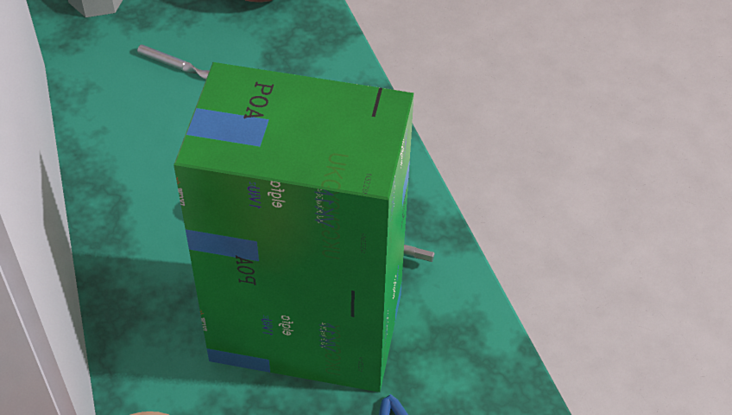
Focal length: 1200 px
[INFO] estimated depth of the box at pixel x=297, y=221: 50 centimetres
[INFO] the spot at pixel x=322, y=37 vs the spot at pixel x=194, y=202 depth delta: 25 centimetres
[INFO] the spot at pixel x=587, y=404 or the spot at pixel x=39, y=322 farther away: the spot at pixel x=587, y=404
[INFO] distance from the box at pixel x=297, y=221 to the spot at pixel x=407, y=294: 15 centimetres
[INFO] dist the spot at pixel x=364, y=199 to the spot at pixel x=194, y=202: 8 centimetres
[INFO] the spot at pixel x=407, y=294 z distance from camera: 64 centimetres
